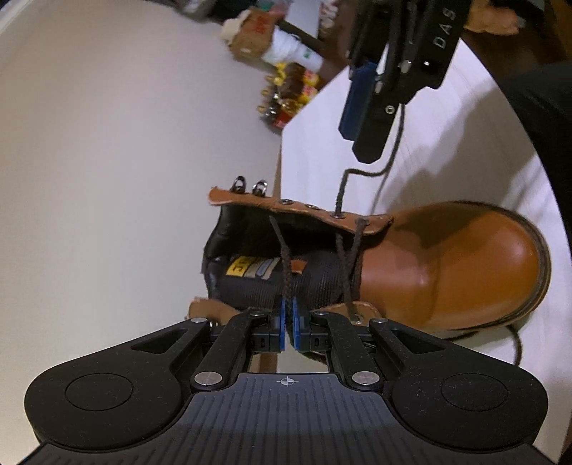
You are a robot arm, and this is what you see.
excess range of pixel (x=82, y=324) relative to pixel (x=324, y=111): 2.1 feet.
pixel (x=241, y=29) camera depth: 4.5 feet.
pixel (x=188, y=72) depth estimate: 4.7 feet.
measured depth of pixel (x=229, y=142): 5.2 feet.
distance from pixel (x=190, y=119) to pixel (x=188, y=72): 1.2 feet.
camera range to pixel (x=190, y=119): 4.7 feet.
